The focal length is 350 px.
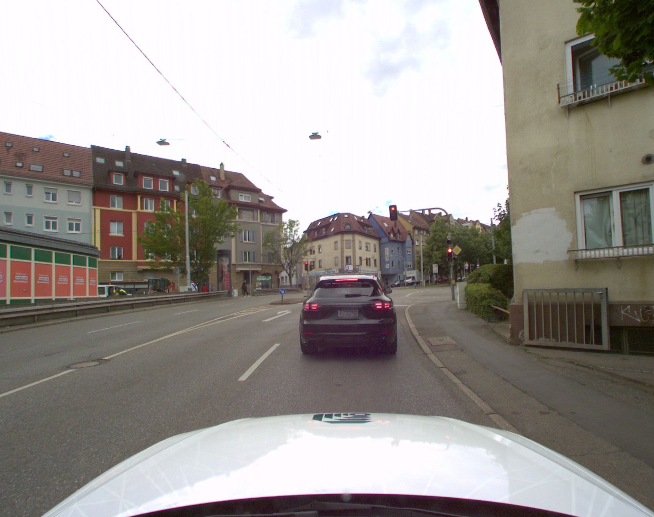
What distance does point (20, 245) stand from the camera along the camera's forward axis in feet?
50.6

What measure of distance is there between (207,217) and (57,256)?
12512 millimetres

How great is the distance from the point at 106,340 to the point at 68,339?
130cm

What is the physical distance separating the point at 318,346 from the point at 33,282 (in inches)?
620

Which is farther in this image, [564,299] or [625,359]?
[564,299]

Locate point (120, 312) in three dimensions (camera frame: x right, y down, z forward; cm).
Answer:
(-1042, 273, 1805)

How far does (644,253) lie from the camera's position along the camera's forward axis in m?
6.00

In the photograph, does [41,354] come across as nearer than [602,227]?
No

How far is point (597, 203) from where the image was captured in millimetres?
6745

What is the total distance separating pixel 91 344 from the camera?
895 cm

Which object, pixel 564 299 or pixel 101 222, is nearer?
pixel 564 299

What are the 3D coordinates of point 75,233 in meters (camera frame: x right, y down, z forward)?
(-30.43, -2.81, 44.01)

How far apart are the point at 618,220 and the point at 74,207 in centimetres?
5250

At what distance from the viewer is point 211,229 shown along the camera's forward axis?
31.2 meters

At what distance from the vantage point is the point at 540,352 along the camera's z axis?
6324 mm

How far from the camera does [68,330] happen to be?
1213cm

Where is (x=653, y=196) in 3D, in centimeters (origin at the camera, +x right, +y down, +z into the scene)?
(573, -105, 612)

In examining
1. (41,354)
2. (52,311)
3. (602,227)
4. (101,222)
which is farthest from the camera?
(101,222)

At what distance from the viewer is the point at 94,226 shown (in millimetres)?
45305

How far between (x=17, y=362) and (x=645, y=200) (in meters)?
12.4

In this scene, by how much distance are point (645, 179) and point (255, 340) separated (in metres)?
8.61

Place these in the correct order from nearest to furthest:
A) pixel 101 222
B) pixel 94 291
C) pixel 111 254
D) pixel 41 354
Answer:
pixel 41 354 < pixel 94 291 < pixel 101 222 < pixel 111 254

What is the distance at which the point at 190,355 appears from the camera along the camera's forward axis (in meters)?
7.36
